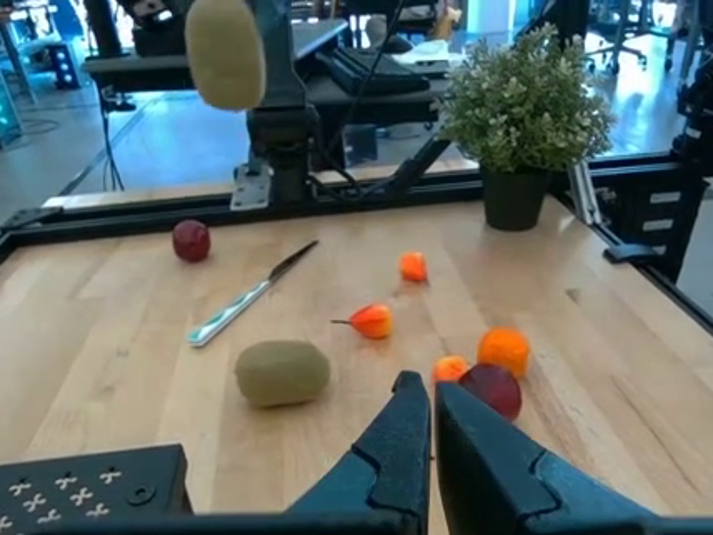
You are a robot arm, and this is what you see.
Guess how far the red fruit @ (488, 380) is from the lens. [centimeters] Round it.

Somewhere near 37 cm.

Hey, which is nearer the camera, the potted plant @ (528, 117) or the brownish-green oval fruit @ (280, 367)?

The brownish-green oval fruit, I think.

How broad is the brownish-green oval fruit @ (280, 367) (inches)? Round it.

Best guess: 2 in.

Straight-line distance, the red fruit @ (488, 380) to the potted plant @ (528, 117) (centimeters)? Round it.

31 cm

